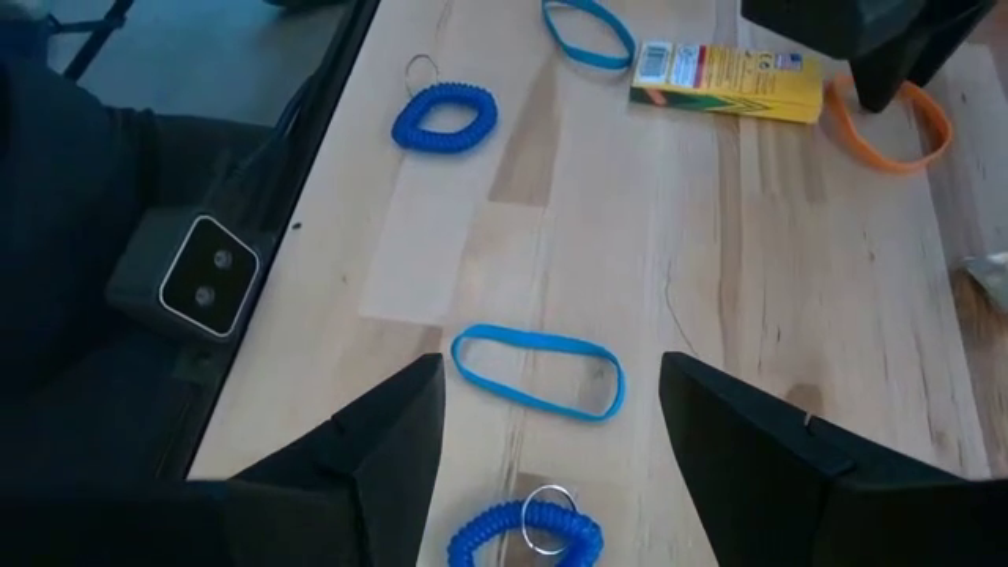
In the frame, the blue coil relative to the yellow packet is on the left.
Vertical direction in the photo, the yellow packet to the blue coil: down.
